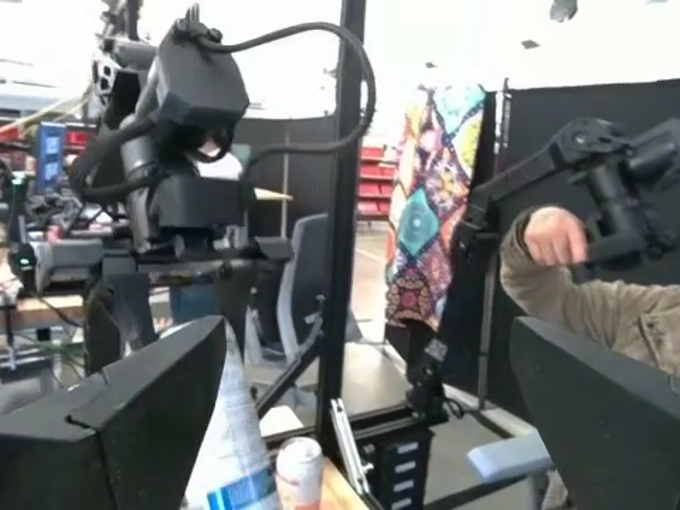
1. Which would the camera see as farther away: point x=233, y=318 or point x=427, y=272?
point x=427, y=272
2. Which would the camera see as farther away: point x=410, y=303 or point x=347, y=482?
point x=410, y=303
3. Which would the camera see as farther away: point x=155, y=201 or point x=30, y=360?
point x=30, y=360
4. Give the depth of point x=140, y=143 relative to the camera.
0.321 metres
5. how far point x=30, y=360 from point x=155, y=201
2.498 metres
